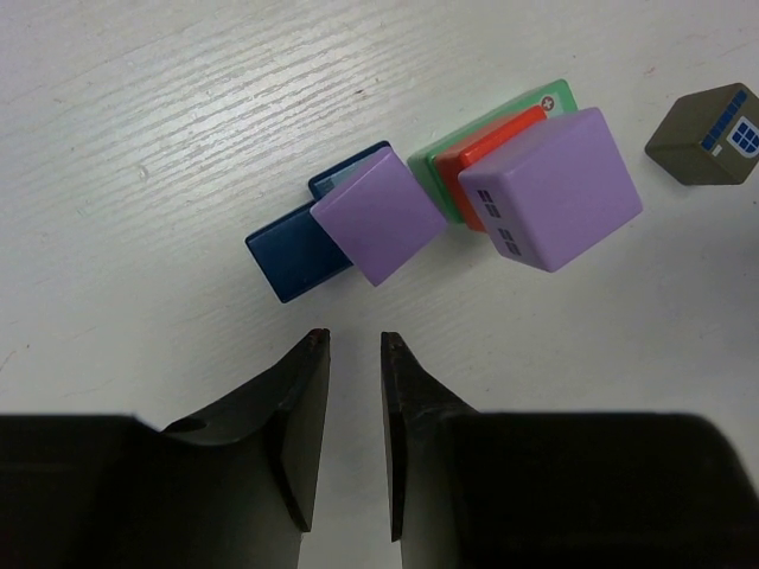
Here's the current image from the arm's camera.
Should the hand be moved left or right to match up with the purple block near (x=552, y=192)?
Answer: right
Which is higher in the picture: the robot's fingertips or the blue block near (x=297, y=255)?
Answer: the blue block near (x=297, y=255)
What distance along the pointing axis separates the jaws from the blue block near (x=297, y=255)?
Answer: ~42 mm
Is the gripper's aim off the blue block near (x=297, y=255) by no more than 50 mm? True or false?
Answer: true
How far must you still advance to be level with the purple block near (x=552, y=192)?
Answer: ~7 mm
